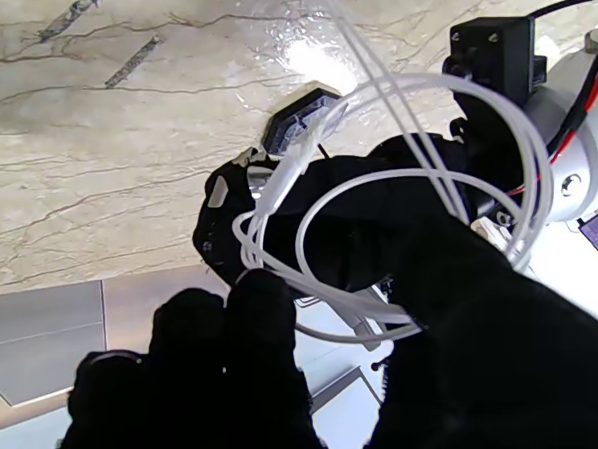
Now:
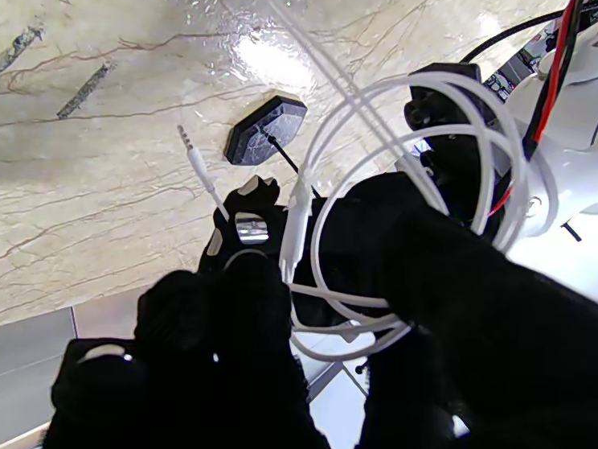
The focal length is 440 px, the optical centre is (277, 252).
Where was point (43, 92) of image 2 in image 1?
[94, 59]
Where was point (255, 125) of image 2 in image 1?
[295, 116]
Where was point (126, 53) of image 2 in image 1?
[175, 28]
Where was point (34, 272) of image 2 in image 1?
[69, 240]
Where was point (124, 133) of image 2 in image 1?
[167, 110]
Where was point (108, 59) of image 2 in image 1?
[158, 32]
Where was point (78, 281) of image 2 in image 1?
[109, 255]
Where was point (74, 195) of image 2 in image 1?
[113, 166]
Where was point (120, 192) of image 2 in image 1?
[157, 169]
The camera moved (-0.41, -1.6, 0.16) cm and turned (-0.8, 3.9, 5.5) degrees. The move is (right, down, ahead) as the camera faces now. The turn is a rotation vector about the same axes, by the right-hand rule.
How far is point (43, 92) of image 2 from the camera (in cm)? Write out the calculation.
In image 1: (94, 59)
Lens distortion: small
Corrected for the turn = (94, 59) rotated by (0.8, -3.9, -5.5) degrees = (38, 66)
Parallax in y = 66 - 92 = -26 px
Pixels from centre = 66 - 252 = -186 px
Depth = (focal length × move down - pixels from centre × move ahead) / parallax = (440 × (-1.6) - (-186) × 0.16) / (-26) = (-704 - (-29.76)) / (-26) = -674.24 / (-26) = 25.9 cm
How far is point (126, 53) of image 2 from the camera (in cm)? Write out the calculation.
In image 1: (175, 28)
Lens distortion: small
Corrected for the turn = (175, 28) rotated by (0.8, -3.9, -5.5) degrees = (120, 28)
Parallax in y = 28 - 53 = -25 px
Pixels from centre = 28 - 252 = -224 px
Depth = (focal length × move down - pixels from centre × move ahead) / parallax = (440 × (-1.6) - (-224) × 0.16) / (-25) = (-704 - (-35.84)) / (-25) = -668.16 / (-25) = 26.7 cm
